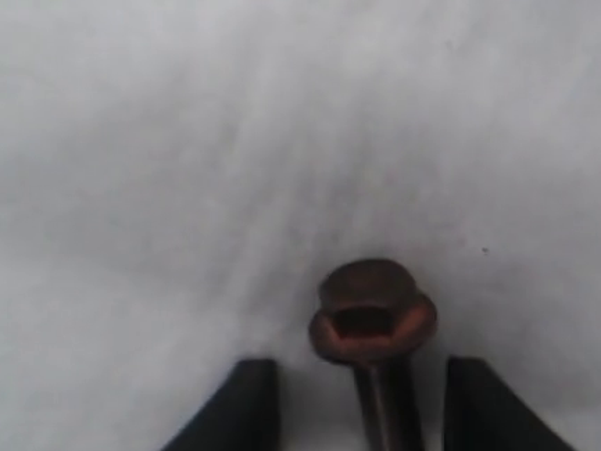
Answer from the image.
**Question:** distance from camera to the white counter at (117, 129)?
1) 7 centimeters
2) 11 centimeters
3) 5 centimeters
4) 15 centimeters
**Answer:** 2

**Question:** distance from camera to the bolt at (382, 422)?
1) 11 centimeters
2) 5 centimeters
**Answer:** 1

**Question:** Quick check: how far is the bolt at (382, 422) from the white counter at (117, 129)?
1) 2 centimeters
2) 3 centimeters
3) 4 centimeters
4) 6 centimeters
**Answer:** 4

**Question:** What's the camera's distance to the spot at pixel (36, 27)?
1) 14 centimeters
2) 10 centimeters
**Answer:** 2

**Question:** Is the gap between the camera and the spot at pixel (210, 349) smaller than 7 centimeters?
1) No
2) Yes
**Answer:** 1

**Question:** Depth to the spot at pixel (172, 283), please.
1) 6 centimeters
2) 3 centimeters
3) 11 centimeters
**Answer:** 3

